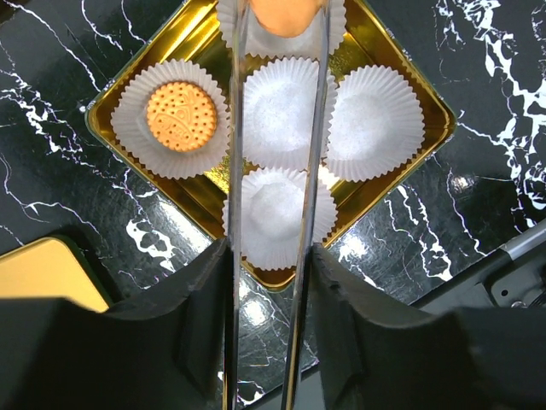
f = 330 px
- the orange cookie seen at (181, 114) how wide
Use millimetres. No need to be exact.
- Approximately 48 mm
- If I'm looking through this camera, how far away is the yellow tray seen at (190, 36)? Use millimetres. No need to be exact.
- Approximately 222 mm
